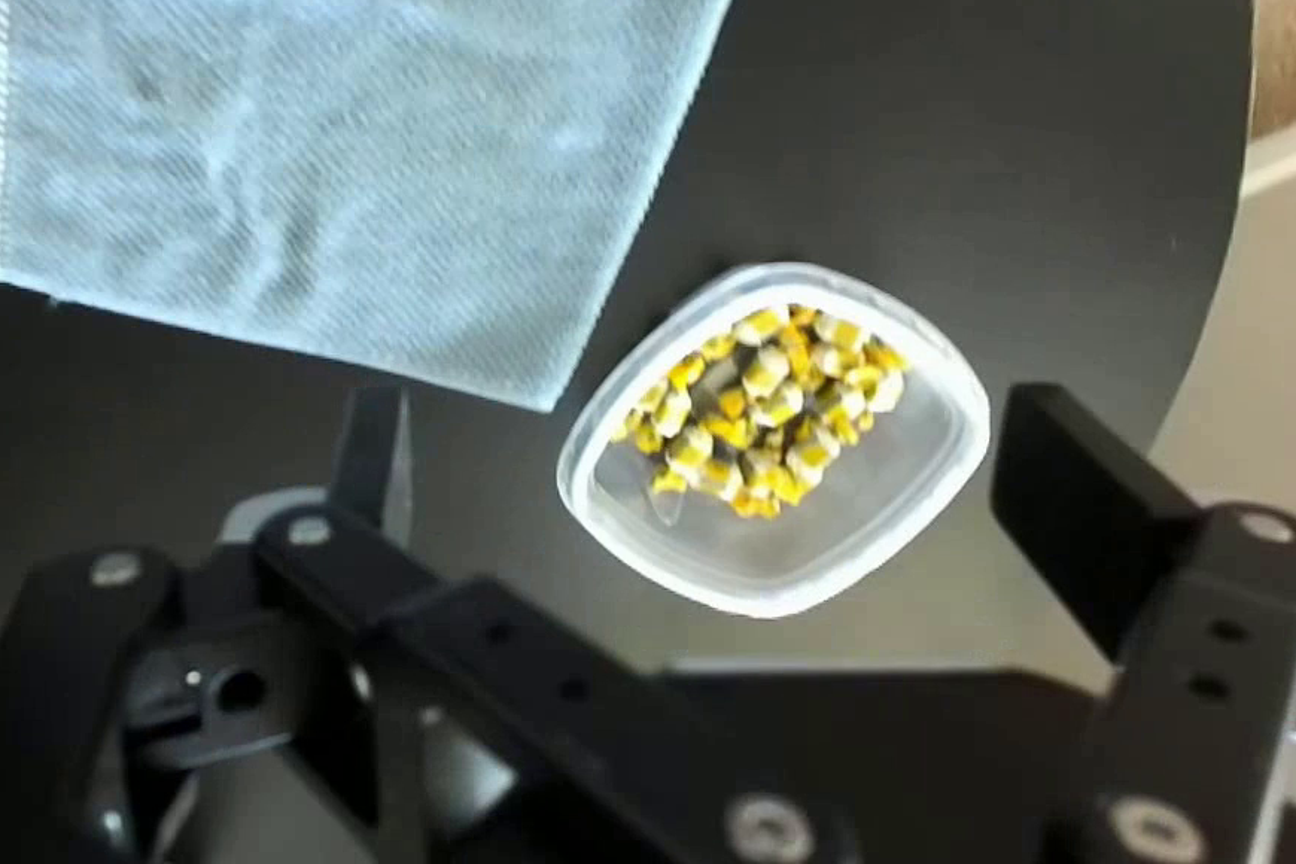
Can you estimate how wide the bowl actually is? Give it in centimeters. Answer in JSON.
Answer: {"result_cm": 17.3}
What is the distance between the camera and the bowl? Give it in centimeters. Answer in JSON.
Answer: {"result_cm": 53.7}
